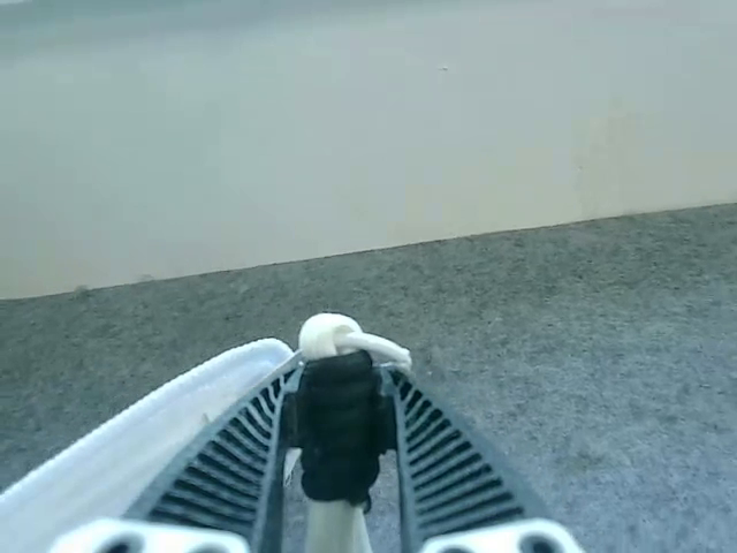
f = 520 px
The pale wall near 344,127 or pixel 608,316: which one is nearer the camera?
pixel 608,316
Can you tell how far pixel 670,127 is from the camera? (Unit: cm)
43.7 cm
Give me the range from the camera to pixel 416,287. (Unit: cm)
39.0 cm
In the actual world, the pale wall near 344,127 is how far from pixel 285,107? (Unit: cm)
5.1 cm
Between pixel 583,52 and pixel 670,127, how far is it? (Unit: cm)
10.8 cm
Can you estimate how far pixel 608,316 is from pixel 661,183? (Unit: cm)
20.3 cm
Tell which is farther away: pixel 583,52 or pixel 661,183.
pixel 661,183
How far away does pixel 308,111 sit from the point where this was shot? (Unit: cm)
41.8 cm
